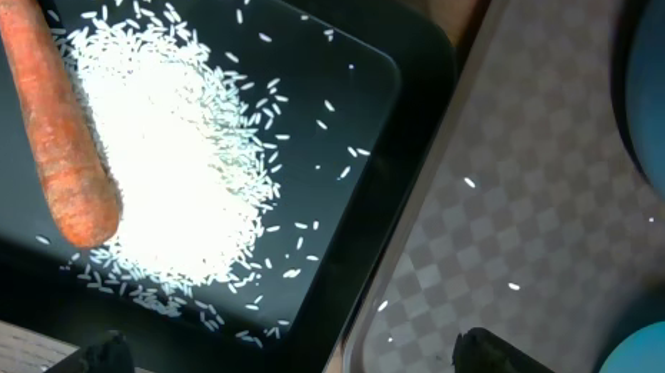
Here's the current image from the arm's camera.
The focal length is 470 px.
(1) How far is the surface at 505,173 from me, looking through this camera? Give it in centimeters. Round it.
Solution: approx. 26 centimetres
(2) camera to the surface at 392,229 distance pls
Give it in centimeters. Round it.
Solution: approx. 24 centimetres
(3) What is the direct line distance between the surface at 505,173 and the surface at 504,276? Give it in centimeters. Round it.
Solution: approx. 6 centimetres
